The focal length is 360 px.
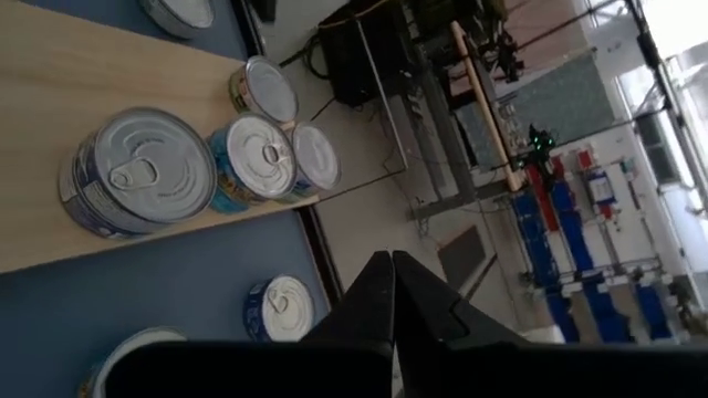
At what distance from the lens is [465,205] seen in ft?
8.525

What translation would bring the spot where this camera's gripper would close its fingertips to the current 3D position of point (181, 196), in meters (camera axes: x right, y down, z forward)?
(-0.137, -0.022, 0.151)

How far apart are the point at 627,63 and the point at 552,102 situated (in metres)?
0.802

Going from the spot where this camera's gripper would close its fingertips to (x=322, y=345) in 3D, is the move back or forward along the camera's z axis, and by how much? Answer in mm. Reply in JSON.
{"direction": "back", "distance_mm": 74}

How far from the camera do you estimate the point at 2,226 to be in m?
0.222

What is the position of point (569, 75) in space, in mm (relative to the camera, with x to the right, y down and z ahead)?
(1631, -968, 2746)

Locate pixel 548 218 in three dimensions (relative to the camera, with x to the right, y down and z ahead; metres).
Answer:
(2.386, 0.207, 4.475)

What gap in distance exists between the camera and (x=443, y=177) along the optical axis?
282.5cm

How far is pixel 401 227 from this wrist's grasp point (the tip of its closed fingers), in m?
2.563

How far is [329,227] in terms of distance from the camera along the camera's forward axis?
1.964 m

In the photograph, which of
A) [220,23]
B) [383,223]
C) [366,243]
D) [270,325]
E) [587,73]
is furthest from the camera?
[587,73]

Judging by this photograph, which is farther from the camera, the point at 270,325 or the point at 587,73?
the point at 587,73

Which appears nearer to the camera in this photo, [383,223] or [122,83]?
[122,83]

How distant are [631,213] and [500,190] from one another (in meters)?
2.665

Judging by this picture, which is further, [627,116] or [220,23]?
[627,116]

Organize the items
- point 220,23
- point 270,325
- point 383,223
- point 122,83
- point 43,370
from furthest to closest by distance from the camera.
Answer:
point 383,223 → point 220,23 → point 270,325 → point 122,83 → point 43,370

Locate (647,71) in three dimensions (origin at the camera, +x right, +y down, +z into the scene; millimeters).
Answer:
(2350, -1054, 2883)

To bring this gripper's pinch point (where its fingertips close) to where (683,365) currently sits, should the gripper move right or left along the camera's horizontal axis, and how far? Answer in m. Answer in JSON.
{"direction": "right", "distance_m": 0.021}

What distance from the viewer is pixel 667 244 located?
13.012 ft

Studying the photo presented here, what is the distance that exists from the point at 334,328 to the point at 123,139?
240mm

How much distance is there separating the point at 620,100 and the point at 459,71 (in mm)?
1337

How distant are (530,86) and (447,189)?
1.048m

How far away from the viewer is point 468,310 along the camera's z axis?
0.067 m

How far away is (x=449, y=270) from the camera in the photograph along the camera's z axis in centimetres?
307.5

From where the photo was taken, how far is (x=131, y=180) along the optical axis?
0.231 metres

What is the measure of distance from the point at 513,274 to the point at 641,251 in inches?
54.98

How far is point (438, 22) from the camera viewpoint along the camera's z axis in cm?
260.1
